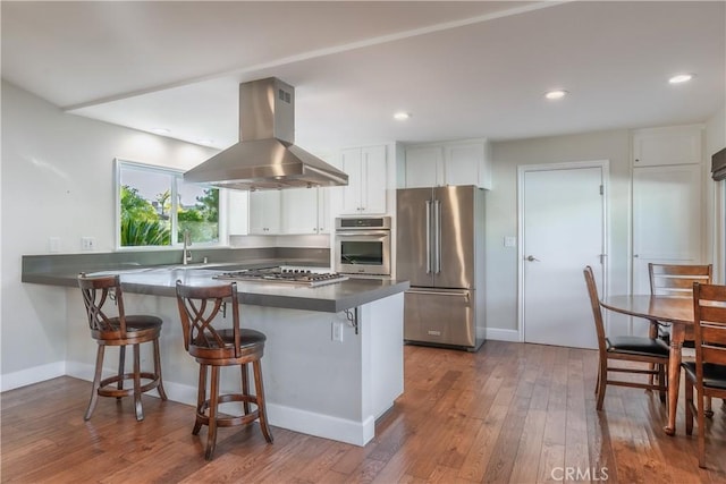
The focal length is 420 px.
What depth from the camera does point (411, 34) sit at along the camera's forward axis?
234cm

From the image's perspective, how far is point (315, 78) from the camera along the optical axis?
2.95 meters

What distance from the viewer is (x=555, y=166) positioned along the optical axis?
4.70 meters

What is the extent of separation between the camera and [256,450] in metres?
2.39

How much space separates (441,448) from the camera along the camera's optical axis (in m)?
2.40

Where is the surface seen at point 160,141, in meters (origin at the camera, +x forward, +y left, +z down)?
(4.59, 2.19, -1.09)

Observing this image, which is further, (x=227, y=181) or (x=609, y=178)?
(x=609, y=178)

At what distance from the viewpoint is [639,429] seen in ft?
8.57

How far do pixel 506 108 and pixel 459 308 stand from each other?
80.5 inches

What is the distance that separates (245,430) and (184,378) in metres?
0.75

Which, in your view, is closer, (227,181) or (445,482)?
(445,482)

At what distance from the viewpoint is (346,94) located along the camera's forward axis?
327 centimetres

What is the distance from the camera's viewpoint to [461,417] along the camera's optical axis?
2.80 meters

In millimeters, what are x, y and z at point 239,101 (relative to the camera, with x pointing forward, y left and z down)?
(3072, 890, -1018)

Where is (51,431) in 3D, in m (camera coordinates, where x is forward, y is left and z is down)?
(2.63, 1.93, 1.17)

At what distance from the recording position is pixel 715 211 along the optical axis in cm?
391

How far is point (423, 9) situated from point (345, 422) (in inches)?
90.0

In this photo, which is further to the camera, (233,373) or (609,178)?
(609,178)

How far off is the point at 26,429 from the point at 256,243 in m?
3.54

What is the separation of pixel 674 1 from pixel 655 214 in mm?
2922

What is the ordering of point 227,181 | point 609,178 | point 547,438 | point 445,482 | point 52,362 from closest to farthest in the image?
point 445,482
point 547,438
point 227,181
point 52,362
point 609,178

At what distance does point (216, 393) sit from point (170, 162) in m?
3.20

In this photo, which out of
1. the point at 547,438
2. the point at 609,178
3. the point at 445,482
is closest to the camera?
the point at 445,482
